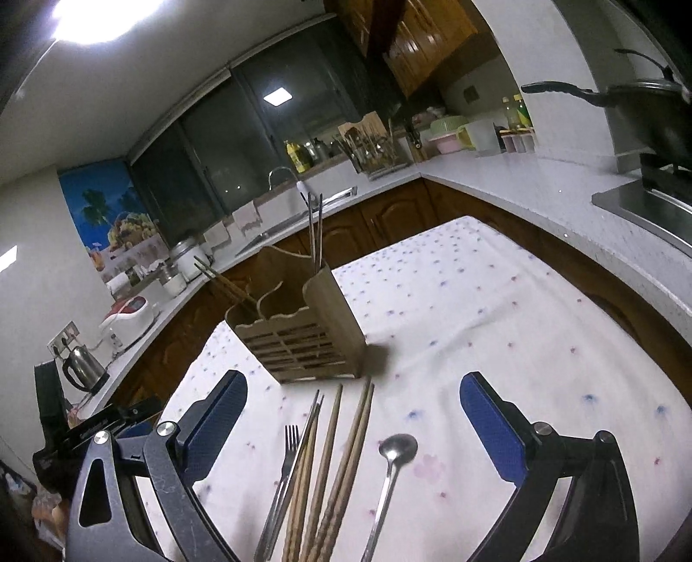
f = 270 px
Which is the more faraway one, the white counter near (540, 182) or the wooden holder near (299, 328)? the white counter
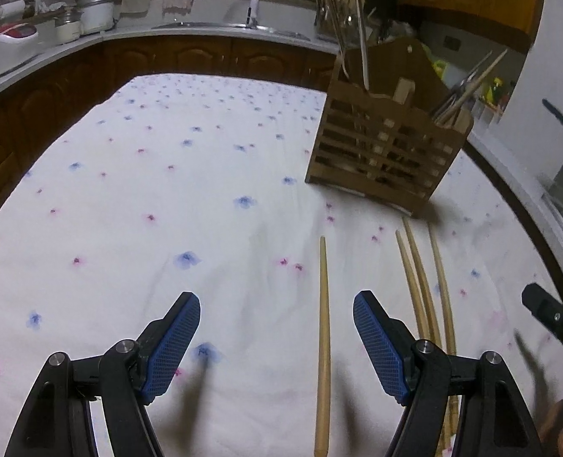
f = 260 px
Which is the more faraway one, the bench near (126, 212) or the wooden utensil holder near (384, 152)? the wooden utensil holder
